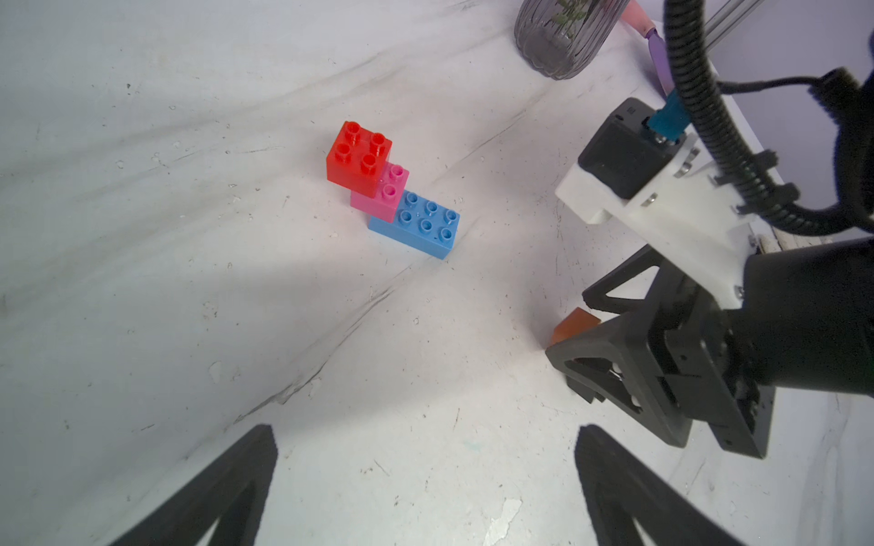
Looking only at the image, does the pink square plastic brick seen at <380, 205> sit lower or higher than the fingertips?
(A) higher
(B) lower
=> (A)
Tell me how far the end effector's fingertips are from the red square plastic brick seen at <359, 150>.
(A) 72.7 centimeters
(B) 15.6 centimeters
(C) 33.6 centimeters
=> (B)
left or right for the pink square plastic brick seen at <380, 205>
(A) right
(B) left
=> (B)
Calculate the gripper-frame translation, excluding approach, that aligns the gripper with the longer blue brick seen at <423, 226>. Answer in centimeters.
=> Left 0.4 centimeters and up 1.2 centimeters.
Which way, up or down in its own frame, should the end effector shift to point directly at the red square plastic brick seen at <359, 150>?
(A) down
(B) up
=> (B)
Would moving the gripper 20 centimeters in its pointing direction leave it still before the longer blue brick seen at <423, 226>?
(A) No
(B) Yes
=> (A)
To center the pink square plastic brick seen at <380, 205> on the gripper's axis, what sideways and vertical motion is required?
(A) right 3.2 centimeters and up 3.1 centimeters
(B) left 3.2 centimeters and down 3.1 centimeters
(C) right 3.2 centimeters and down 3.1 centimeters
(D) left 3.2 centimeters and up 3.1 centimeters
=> (D)
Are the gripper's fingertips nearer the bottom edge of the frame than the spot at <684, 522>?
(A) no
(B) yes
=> (A)
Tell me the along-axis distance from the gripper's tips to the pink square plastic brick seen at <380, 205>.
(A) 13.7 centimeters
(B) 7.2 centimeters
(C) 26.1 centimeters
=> (A)
